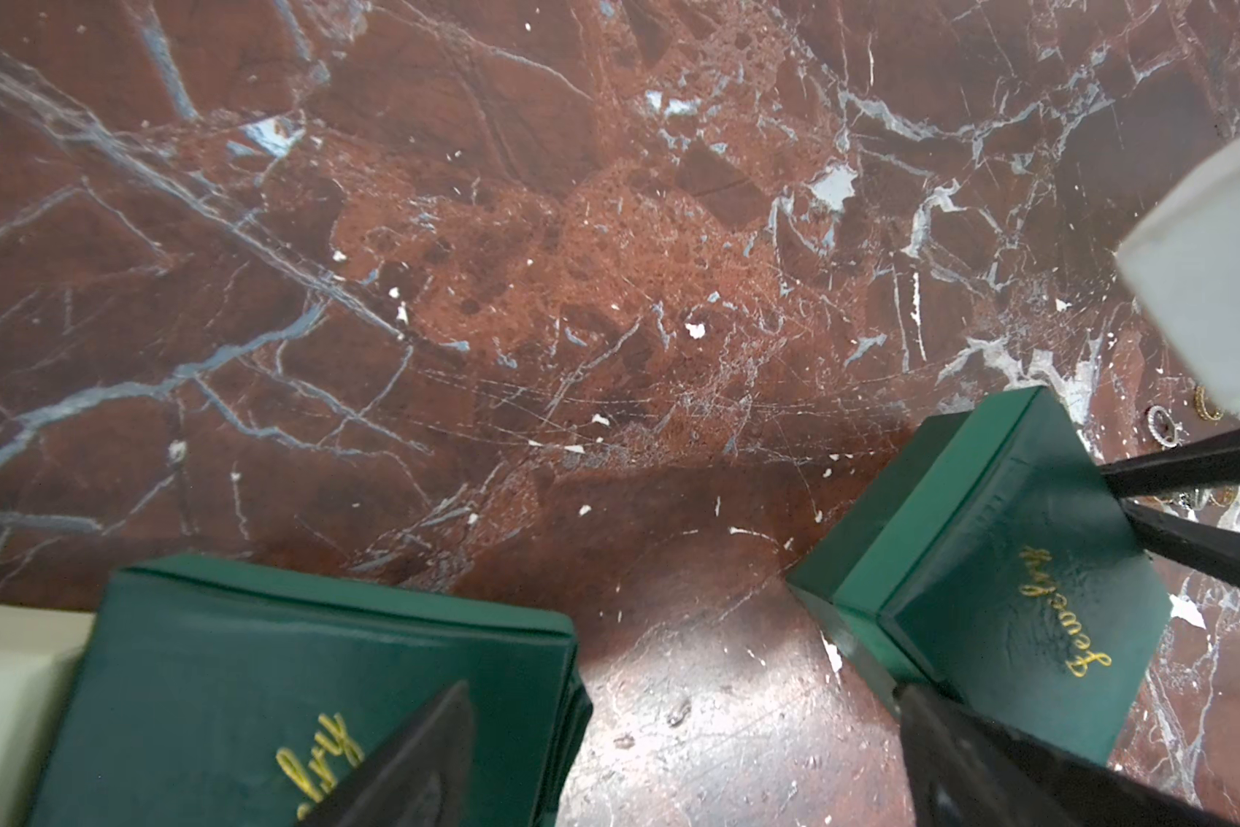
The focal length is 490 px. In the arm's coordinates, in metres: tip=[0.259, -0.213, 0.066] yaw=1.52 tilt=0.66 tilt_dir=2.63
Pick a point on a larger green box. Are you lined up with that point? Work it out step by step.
Larger green box: at (981, 582)
Going straight down, the gripper lands at: (627, 637)
Gap right in the image ≈ 0.077 m
Gap up in the image ≈ 0.019 m
Image right, in the arm's axes = (cos(yaw), sin(yaw)) = (cos(1.52), sin(1.52)) = (0.051, 0.999)
Image up, in the arm's axes = (-sin(yaw), cos(yaw)) = (-0.999, 0.051)
Move = gap right × image right + gap up × image up = 0.077 × (0.051, 0.999) + 0.019 × (-0.999, 0.051) = (-0.015, 0.078) m
Target = tip + move = (0.259, -0.213) + (-0.015, 0.078) = (0.244, -0.135) m
Length of the move = √((-0.015)² + 0.078²) = 0.079 m
Lined up (within 0.02 m)? 0.079 ≥ 0.02, so no
